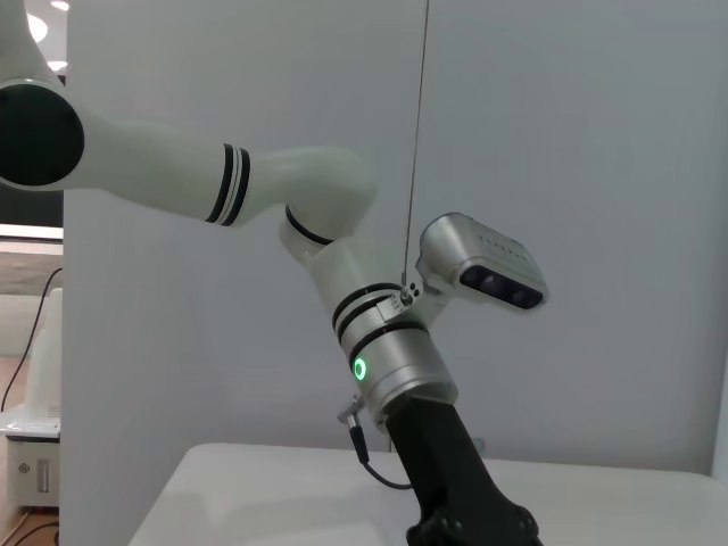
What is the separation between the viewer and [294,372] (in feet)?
2.435

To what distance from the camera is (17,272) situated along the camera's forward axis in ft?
9.994

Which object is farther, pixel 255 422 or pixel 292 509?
pixel 255 422

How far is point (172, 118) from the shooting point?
695mm

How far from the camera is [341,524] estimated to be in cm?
59.8

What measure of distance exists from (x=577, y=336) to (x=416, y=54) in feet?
1.129

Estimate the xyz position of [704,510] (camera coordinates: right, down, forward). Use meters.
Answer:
(0.330, 0.233, 0.689)

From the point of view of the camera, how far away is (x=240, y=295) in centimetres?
72.6

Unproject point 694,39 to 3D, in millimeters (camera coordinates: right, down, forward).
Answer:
(328, -240, 707)

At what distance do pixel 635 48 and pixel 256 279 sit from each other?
0.454 meters

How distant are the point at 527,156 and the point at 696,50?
0.201m

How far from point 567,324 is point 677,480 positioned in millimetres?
207

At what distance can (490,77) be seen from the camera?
701 mm

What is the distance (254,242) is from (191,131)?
12.8 cm

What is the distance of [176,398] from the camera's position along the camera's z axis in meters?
0.739

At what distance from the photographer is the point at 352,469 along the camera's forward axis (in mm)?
708

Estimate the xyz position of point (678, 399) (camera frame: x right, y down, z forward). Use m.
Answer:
(0.339, 0.138, 0.769)

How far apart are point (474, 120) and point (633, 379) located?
0.333 meters

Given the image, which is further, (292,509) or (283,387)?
(283,387)

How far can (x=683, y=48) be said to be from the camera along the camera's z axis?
70.8 centimetres
